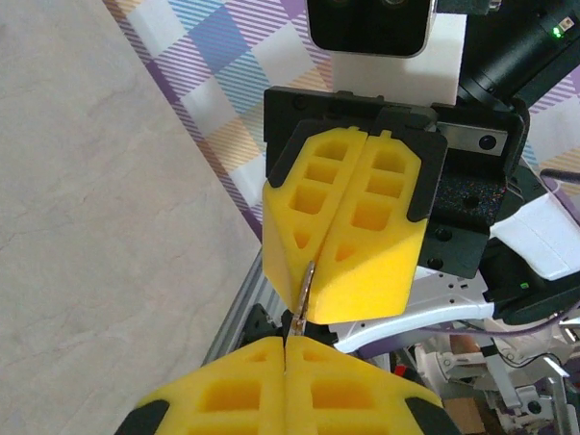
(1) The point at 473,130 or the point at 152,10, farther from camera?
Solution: The point at 152,10.
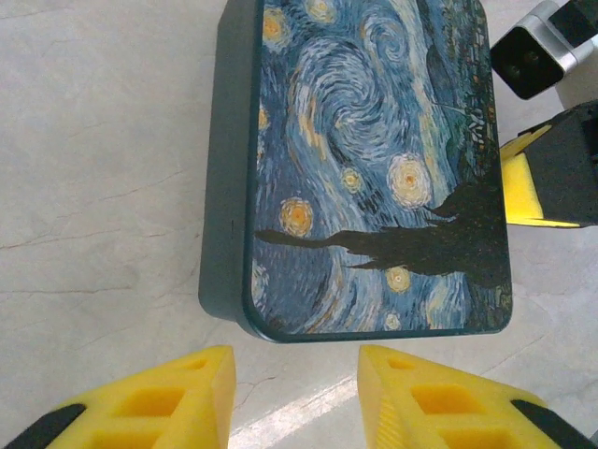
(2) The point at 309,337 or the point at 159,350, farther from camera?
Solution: The point at 159,350.
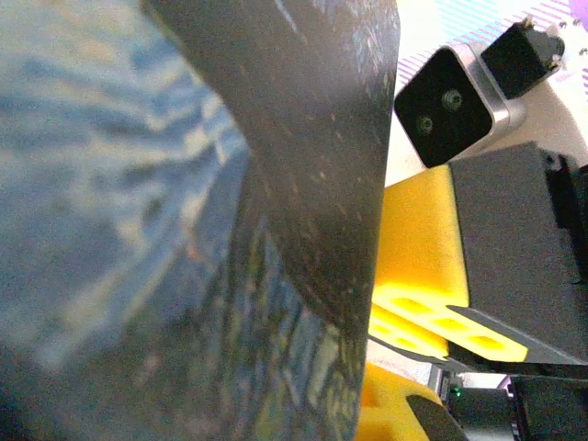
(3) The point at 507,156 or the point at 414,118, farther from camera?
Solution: The point at 414,118.
